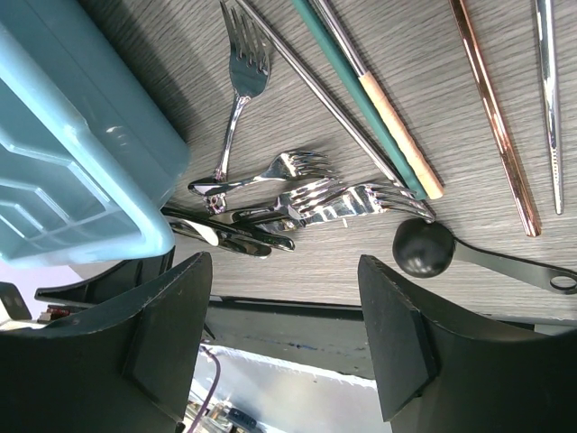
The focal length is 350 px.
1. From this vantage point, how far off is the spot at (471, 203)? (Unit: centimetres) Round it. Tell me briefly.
From where the picture was taken, the spot at (471, 203) is about 20 cm away.
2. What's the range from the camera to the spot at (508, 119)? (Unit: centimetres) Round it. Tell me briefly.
The spot at (508, 119) lies at roughly 16 cm from the camera.
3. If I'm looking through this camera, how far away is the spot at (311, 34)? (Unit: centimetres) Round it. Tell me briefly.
Looking through the camera, the spot at (311, 34) is about 18 cm away.
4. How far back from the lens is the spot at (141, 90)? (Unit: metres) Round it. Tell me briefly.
The camera sees the spot at (141, 90) at a depth of 0.24 m.
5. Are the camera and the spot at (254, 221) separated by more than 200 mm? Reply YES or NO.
YES.
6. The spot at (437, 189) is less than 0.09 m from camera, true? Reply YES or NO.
NO.
